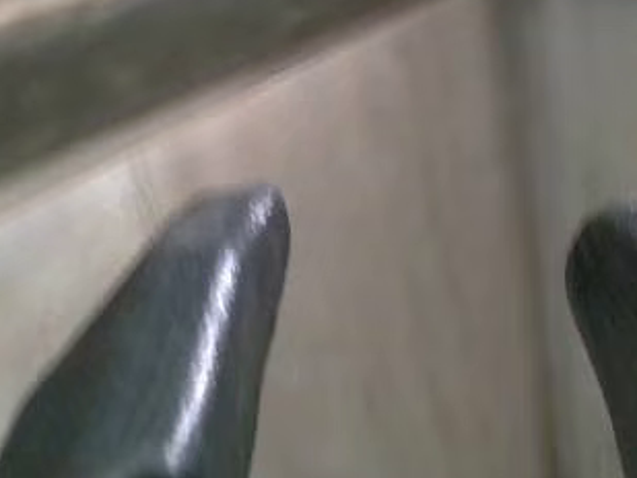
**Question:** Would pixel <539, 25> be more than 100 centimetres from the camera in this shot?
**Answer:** no

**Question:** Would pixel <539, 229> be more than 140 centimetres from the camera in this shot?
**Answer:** no

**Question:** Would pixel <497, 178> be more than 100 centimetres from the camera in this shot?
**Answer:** no

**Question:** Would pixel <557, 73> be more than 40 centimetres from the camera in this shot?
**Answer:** yes

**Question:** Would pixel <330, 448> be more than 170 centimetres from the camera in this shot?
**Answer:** no

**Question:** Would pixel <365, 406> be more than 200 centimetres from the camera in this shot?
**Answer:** no

